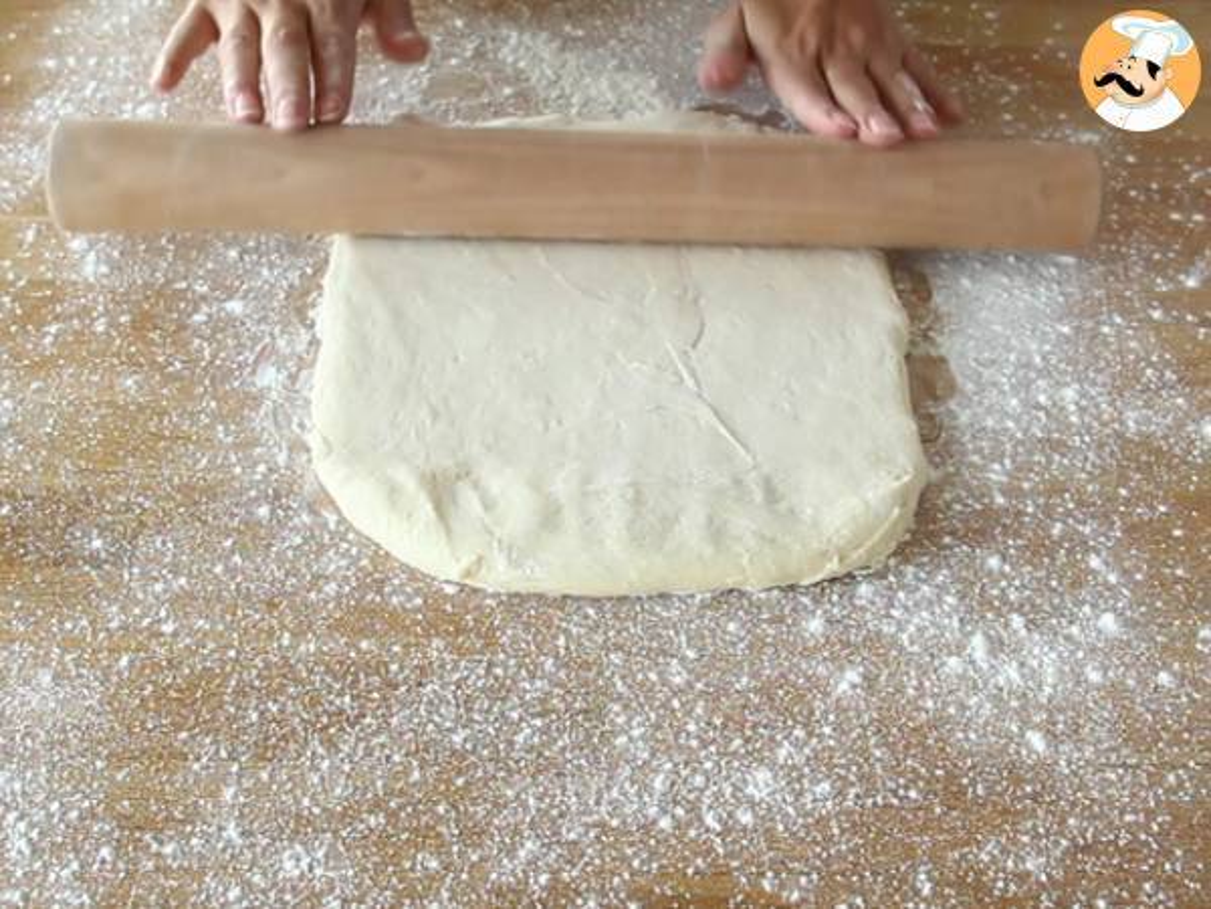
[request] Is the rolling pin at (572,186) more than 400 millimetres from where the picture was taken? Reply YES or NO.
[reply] YES
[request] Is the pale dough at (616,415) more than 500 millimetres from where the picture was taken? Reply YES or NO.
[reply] YES
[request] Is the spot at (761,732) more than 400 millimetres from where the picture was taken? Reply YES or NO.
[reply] YES
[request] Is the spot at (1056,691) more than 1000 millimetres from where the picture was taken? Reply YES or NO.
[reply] NO
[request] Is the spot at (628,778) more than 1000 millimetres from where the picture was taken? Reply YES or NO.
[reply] NO
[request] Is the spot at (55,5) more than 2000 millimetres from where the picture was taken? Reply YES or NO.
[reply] NO
